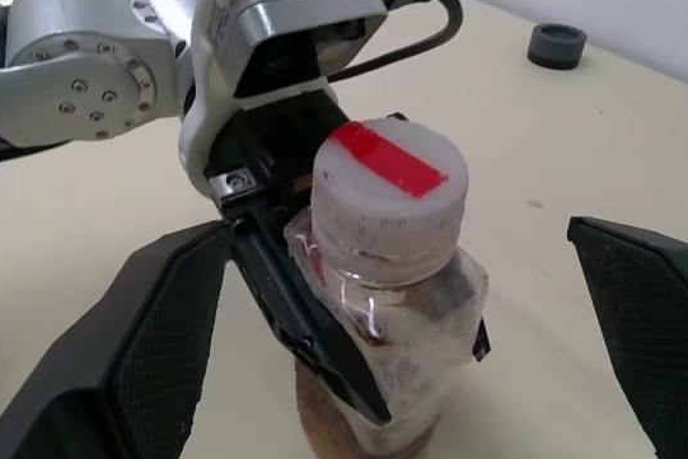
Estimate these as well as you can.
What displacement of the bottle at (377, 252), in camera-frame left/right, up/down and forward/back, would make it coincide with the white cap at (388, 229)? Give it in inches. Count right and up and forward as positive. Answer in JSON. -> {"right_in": 0.1, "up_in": 0.2, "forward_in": -0.2}
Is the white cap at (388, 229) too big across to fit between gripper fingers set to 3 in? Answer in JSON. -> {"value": false}
